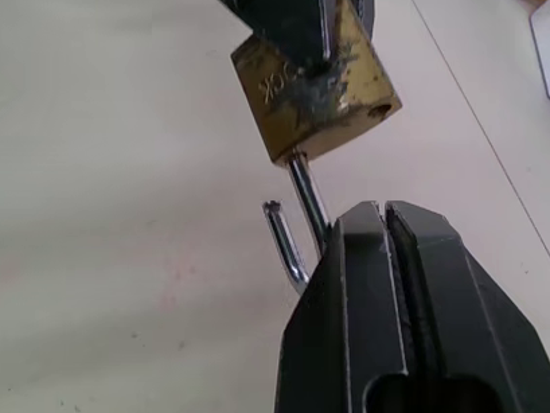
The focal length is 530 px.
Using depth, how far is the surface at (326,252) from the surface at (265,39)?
1.6 inches
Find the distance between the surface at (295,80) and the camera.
3.9 inches
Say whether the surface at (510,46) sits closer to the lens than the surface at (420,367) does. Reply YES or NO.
NO
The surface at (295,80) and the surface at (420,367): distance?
2.3 inches
